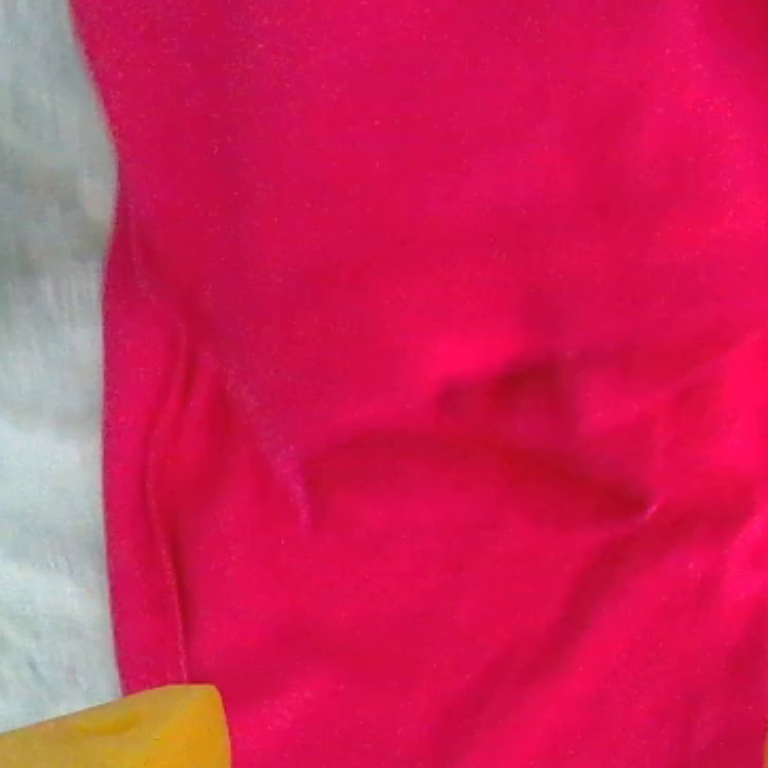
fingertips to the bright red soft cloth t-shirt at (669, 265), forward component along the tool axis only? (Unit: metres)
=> About 0.113m.
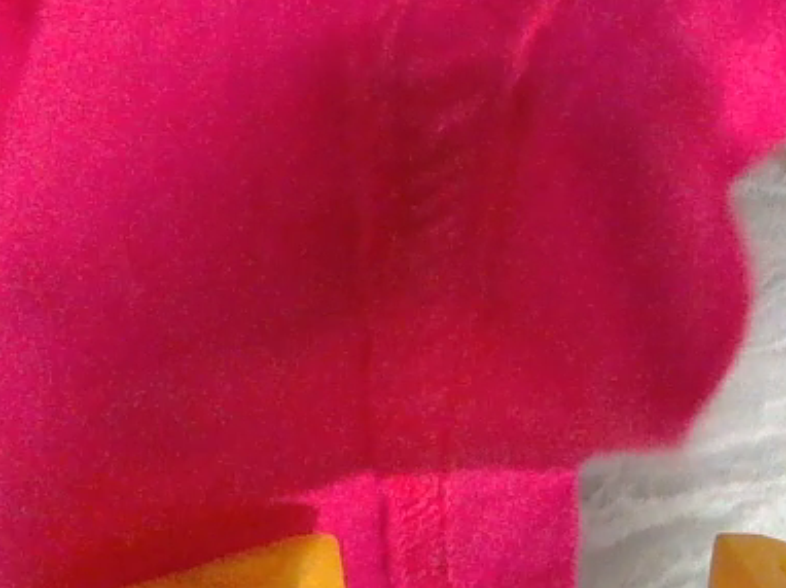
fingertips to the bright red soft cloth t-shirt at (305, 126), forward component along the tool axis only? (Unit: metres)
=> About 0.038m.
